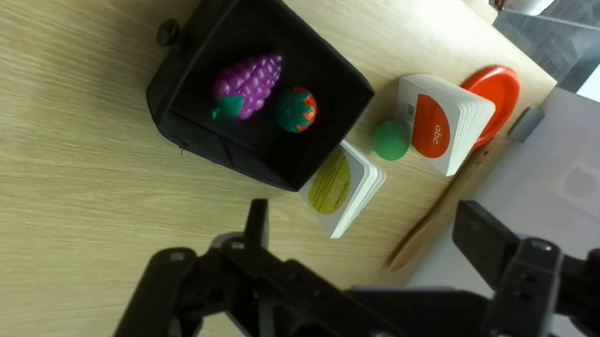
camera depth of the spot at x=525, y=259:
104 mm
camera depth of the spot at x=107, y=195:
358 mm
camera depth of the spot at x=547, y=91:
583 mm
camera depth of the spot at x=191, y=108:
337 mm
